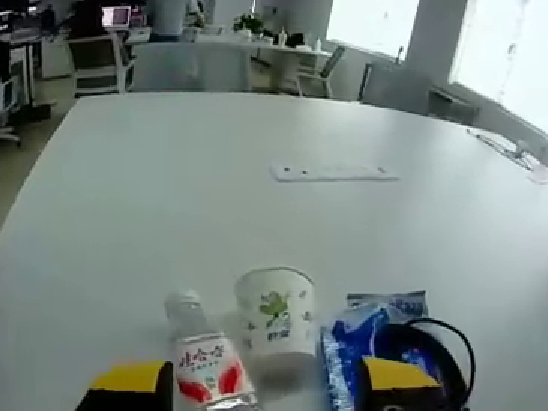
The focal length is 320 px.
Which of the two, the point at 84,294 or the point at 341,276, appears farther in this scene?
the point at 341,276

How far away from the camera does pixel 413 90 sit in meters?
2.072

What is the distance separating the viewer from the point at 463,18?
7.124 feet

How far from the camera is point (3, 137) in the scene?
6.337ft

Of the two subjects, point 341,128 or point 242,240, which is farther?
point 341,128

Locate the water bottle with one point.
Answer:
[222,401]

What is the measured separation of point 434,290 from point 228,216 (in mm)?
298

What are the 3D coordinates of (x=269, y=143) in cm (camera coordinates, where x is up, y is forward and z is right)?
(13.6, 68.1, -0.9)

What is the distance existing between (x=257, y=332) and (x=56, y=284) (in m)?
0.227

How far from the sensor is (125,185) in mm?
456

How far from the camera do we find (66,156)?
19.90 inches

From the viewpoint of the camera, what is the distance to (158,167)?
0.517 metres

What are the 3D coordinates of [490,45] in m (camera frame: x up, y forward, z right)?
(1.443, 2.049, 1.907)

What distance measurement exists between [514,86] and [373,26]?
2027mm

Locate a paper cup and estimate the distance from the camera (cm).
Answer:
[277, 308], 24.2 cm

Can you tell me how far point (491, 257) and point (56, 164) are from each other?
2.632 ft

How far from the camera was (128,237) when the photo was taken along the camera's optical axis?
0.360 m

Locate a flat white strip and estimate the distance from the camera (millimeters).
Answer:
(335,174), 600 millimeters

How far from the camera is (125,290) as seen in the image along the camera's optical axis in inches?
11.54

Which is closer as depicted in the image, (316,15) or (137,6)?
(137,6)
